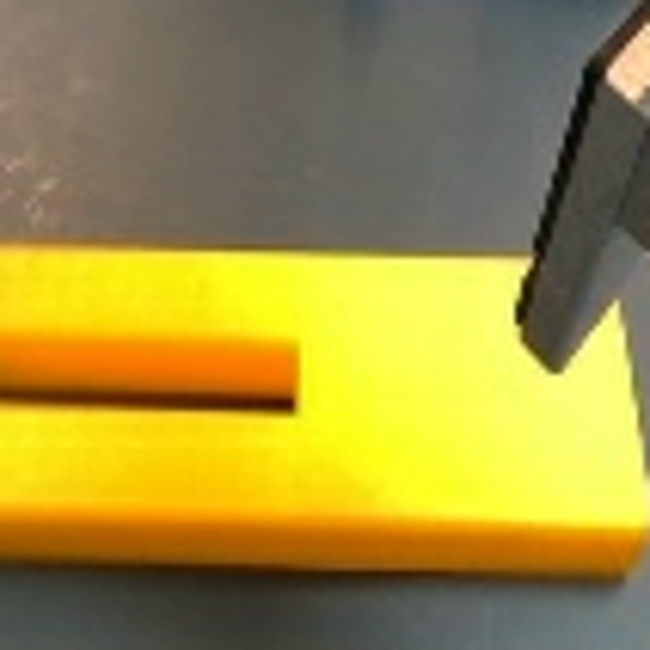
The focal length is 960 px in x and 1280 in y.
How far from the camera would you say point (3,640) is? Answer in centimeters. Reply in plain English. The distance from the camera to point (3,640) is 20.9 centimeters.
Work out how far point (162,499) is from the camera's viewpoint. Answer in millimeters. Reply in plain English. In this image, the depth of point (162,499) is roughly 203 millimeters.
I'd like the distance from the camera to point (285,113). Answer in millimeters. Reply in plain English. The distance between the lens and point (285,113) is 274 millimeters.
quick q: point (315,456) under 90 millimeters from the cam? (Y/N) N
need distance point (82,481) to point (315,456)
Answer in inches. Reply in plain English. The Euclidean distance from point (82,481) to point (315,456) measures 2.0 inches.
